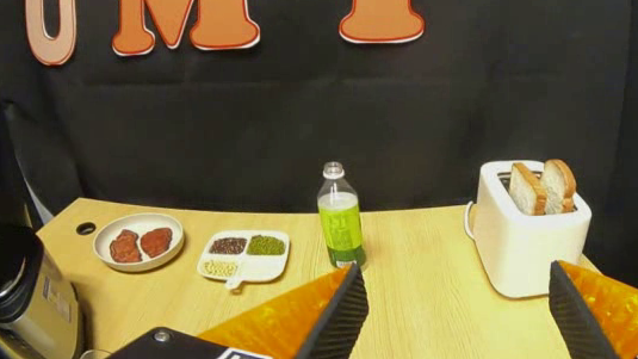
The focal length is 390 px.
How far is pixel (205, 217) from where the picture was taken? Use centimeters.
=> 84.8 centimeters.
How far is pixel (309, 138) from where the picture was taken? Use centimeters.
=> 78.9 centimeters.
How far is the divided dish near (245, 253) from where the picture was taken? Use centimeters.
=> 67.7 centimeters.
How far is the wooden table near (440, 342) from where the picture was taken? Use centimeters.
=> 43.6 centimeters.
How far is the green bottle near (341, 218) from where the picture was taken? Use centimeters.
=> 55.3 centimeters.
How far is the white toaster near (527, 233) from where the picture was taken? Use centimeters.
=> 40.9 centimeters.
